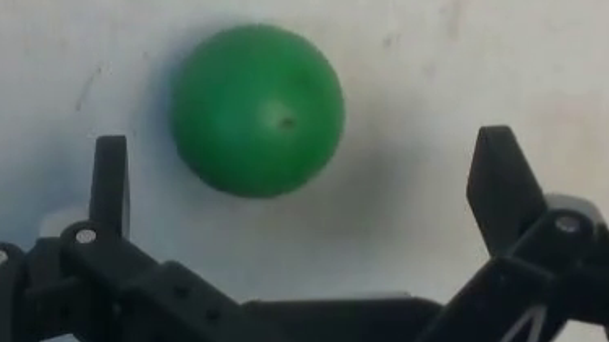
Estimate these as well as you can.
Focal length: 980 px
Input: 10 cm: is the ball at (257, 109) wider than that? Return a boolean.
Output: false
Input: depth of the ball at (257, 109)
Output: 229 mm
